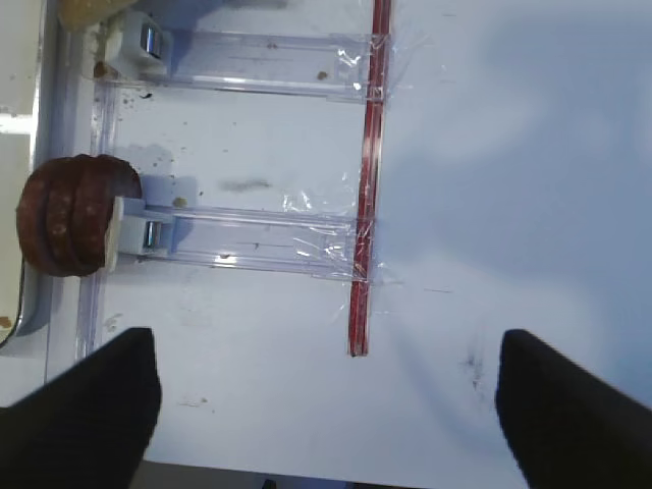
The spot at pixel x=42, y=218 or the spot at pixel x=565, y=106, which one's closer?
spot at pixel x=42, y=218
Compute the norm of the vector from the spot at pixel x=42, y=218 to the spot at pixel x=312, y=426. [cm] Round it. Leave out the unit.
19
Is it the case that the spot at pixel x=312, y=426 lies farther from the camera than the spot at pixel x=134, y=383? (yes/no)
yes
